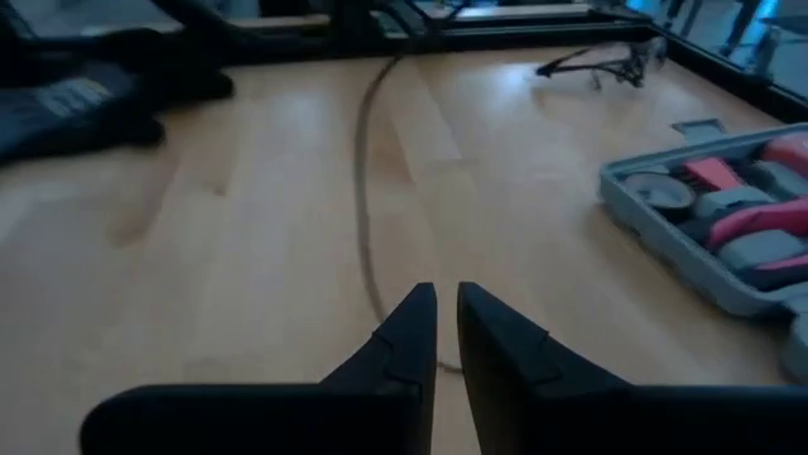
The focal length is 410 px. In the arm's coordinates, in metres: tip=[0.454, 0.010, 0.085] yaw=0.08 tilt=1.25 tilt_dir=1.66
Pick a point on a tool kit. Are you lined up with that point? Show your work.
Tool kit: pixel (708, 197)
Spot straight below the gripper: (436, 445)
Gap right in the picture ≈ 0.171 m
Gap up in the picture ≈ 0.133 m
Picture right, in the arm's axes = (cos(yaw), sin(yaw)) = (cos(0.08), sin(0.08)) = (0.997, 0.080)
Picture up, in the arm's axes = (-sin(yaw), cos(yaw)) = (-0.080, 0.997)
Move = gap right * picture right + gap up * picture up = 0.171 * (0.997, 0.080) + 0.133 * (-0.080, 0.997) = (0.160, 0.146) m
Goal = tip + move = (0.454, 0.010) + (0.160, 0.146) = (0.614, 0.156) m
Length of the move = sqrt(0.160^2 + 0.146^2) = 0.217 m
Lined up (within 0.02 m)? 0.217 >= 0.02, so no
